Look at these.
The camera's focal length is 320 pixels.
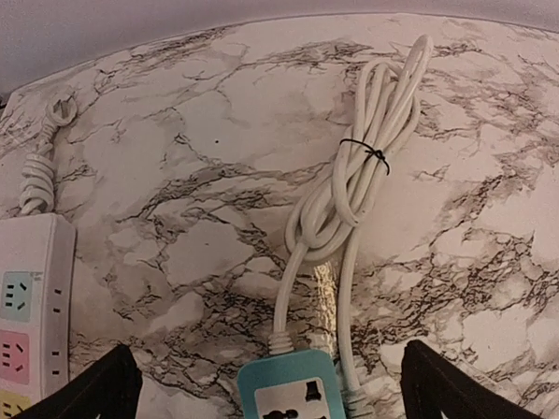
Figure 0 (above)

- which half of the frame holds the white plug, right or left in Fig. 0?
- Left.
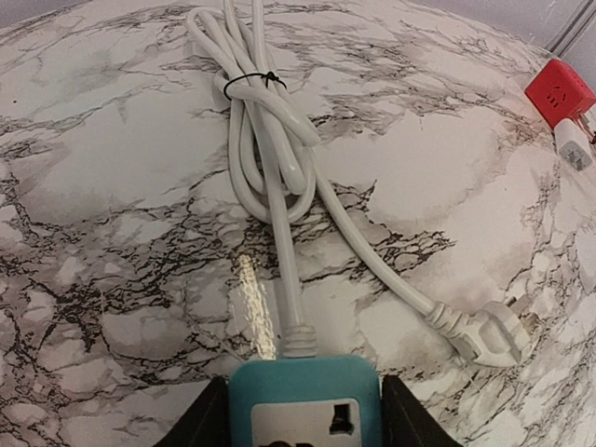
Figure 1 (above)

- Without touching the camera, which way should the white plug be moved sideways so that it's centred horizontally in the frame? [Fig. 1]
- Left.
